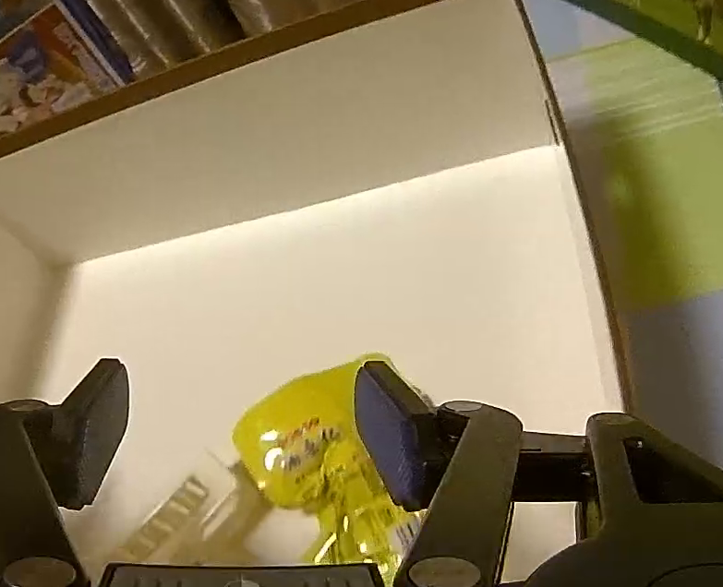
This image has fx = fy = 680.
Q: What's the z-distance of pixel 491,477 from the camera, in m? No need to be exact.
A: approximately 0.08 m
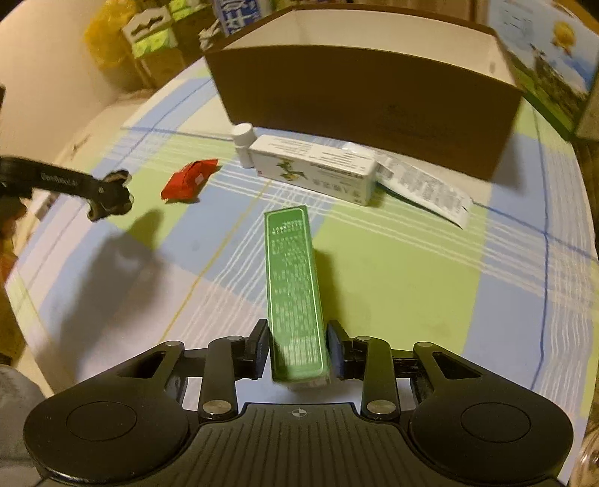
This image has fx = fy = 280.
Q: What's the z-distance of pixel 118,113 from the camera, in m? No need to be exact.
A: approximately 1.15 m
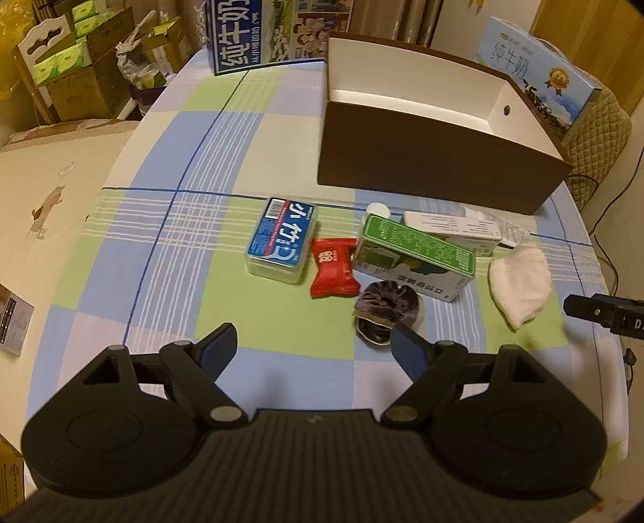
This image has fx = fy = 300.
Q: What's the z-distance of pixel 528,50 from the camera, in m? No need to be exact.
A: approximately 0.38 m
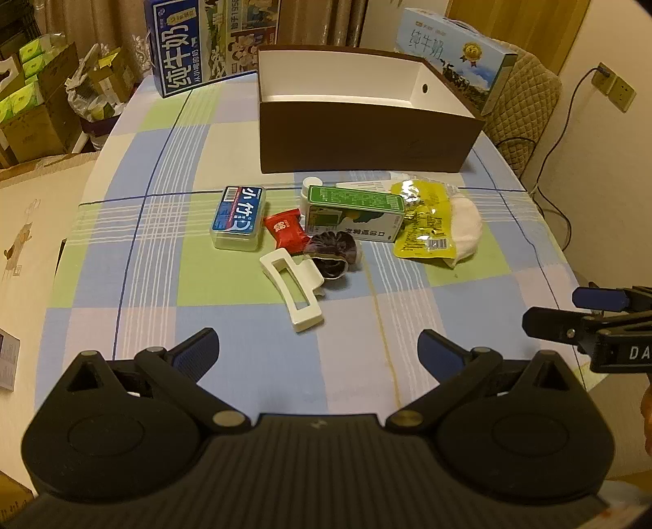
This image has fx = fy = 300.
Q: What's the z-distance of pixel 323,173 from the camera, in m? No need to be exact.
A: approximately 0.44 m
